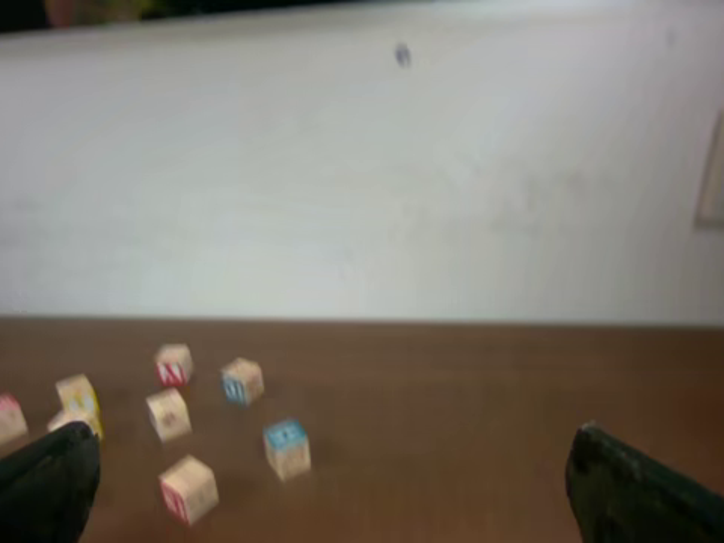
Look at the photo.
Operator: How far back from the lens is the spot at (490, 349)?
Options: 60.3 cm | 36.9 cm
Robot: 60.3 cm
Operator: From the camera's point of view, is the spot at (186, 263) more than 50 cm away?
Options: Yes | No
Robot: Yes
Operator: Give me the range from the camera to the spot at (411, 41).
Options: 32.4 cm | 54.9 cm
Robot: 54.9 cm
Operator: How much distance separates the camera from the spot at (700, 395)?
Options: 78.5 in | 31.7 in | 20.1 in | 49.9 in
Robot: 20.1 in
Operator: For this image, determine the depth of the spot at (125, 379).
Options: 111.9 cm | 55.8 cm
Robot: 55.8 cm
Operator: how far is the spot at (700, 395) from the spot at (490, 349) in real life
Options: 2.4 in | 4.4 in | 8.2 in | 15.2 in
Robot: 8.2 in
